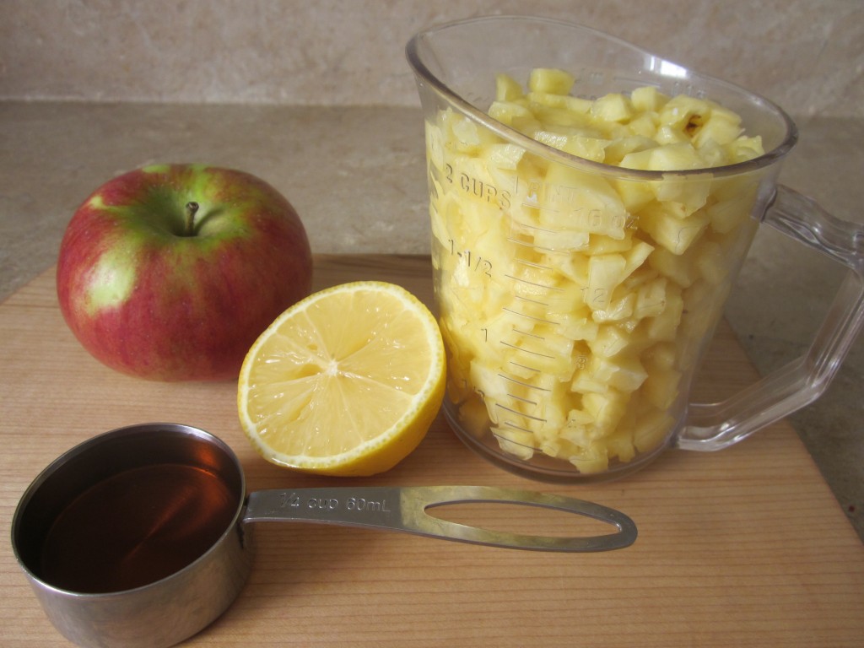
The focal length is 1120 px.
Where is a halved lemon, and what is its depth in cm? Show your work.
Pixel: (343, 380)
Edges: (250, 439), (436, 323)
Size in the image = √((436 − 250)² + (439 − 323)²) = 219 px
Physical size ≈ 6.1 cm
Depth = focal length × physical size / size in the image = 1120 × 6.1 / 219 = 31.2 cm
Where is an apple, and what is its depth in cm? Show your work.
Pixel: (180, 270)
Edges: (61, 302), (304, 235)
Size in the image = √((304 − 61)² + (302 − 235)²) = 252 px
Physical size ≈ 7.4 cm
Depth = focal length × physical size / size in the image = 1120 × 7.4 / 252 = 32.9 cm
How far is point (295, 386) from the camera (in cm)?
31.1
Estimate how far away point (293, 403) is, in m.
0.308
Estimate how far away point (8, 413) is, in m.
0.327
